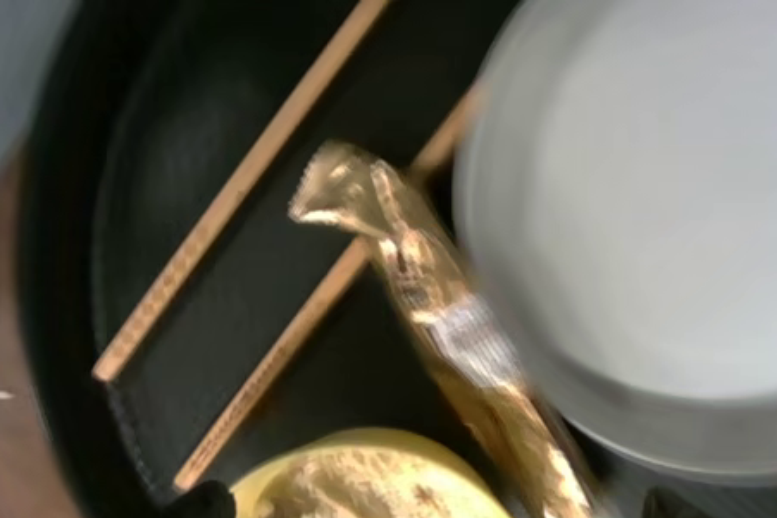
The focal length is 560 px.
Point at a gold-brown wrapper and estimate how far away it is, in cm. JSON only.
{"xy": [438, 327], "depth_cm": 18.0}
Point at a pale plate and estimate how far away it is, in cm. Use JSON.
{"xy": [733, 224], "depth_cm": 19.5}
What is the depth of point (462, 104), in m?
0.194
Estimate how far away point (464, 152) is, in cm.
19.4
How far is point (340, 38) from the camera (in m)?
0.191
